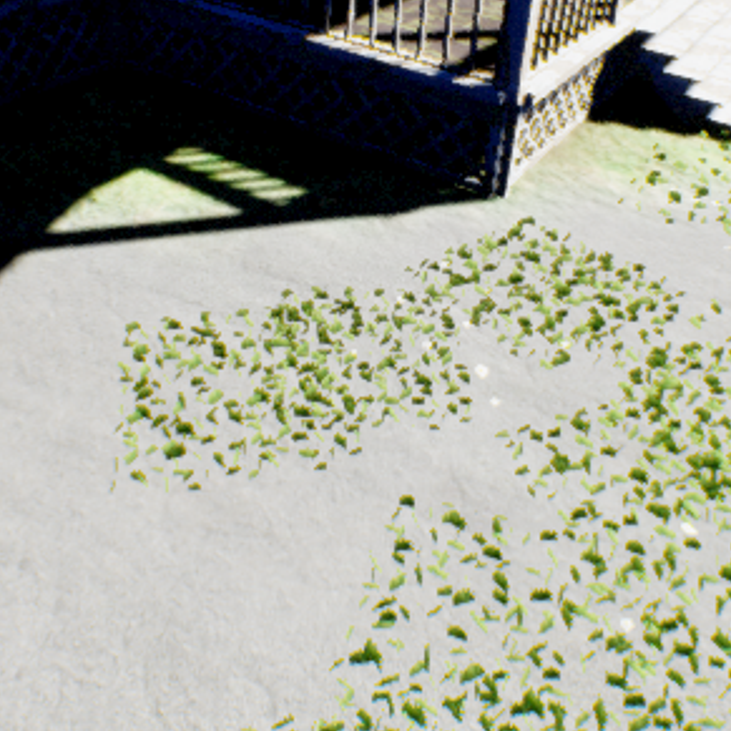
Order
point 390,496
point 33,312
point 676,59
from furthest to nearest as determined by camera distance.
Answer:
point 676,59 → point 33,312 → point 390,496

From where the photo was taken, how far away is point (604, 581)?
4368mm

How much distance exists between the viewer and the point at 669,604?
169 inches

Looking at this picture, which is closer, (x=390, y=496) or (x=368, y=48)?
(x=390, y=496)

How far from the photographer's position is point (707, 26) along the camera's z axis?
30.2 feet

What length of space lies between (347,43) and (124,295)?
3220 millimetres

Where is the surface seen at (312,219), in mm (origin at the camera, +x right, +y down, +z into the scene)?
(-446, -1278, 6794)

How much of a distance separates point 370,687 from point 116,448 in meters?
1.96

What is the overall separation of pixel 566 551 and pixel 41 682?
2.56 meters

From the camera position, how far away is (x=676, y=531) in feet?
15.1

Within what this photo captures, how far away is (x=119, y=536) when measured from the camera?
4.42 m

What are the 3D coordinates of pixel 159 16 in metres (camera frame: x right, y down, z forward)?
(-2.28, -3.87, 8.37)

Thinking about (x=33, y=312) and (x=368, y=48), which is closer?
(x=33, y=312)

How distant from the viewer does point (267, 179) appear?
7272 mm

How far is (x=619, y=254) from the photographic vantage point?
6.64 m

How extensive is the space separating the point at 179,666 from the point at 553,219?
186 inches

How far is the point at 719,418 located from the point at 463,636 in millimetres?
2350

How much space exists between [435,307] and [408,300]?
22 cm

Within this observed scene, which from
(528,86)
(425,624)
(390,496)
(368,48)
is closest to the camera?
(425,624)

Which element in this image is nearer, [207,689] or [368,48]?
[207,689]

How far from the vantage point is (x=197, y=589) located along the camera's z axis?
423 cm

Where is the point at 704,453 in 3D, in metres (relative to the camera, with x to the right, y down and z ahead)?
(2.05, 0.49, 4.99)

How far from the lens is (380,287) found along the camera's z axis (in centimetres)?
612
